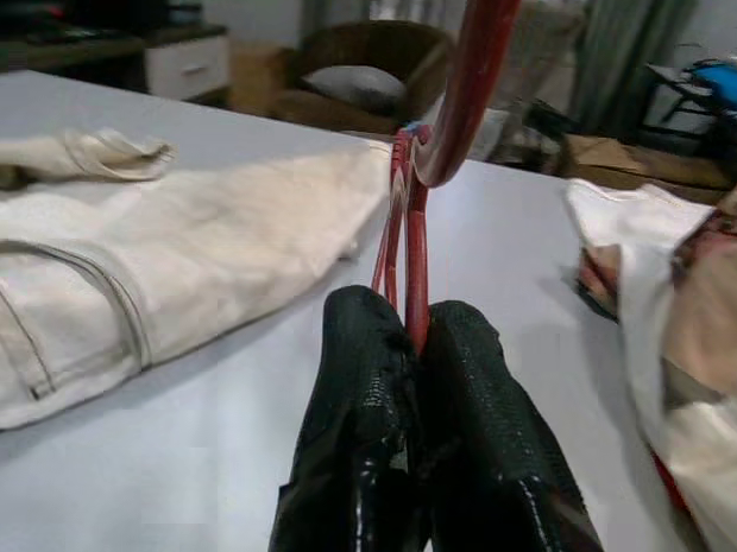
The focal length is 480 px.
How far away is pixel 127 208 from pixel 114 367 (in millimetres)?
147

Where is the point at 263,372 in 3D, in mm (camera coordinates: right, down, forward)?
(-59, 54, 270)

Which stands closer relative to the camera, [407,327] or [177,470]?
[407,327]

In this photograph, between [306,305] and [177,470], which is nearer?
[177,470]

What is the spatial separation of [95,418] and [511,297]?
283 millimetres

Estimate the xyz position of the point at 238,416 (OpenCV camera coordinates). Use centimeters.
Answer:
(-6.6, 7.1, 24.3)

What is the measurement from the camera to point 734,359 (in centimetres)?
23.2

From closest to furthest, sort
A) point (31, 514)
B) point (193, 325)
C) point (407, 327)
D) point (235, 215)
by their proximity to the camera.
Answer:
1. point (407, 327)
2. point (31, 514)
3. point (193, 325)
4. point (235, 215)

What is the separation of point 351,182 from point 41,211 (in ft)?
0.81

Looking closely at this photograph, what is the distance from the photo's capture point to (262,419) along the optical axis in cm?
24.3

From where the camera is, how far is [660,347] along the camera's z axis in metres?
0.27

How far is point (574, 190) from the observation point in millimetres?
559

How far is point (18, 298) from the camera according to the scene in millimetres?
223

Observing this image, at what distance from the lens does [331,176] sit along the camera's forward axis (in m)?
0.46

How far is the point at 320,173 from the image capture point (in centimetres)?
46.1

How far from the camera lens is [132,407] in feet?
0.78

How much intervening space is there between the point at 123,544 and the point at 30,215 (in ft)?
0.81

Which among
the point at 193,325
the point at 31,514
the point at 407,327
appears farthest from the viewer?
the point at 193,325

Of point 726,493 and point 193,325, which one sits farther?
point 193,325

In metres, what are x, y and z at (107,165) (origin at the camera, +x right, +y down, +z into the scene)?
(-0.219, -0.093, 0.400)

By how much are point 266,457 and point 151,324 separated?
0.10m

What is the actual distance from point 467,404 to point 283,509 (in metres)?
0.03

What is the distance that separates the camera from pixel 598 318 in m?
0.36
